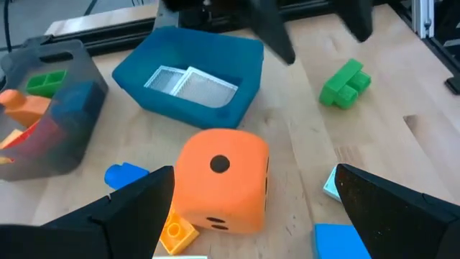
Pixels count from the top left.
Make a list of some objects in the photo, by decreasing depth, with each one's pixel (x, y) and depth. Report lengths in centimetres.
1. green toy block: [46, 85]; 36.9 cm
2. white mesh packet: [164, 80]; 36.6 cm
3. orange toy block: [27, 110]; 34.7 cm
4. blue plastic bin: [238, 61]; 34.5 cm
5. blue toy block: [78, 106]; 32.6 cm
6. white mesh packet: [195, 85]; 32.0 cm
7. green toy block: [343, 89]; 29.2 cm
8. clear gray plastic bin: [59, 141]; 28.9 cm
9. blue toy block: [116, 176]; 26.7 cm
10. yellow toy block: [177, 233]; 23.0 cm
11. blue toy block: [330, 241]; 19.5 cm
12. orange toy block: [221, 175]; 19.3 cm

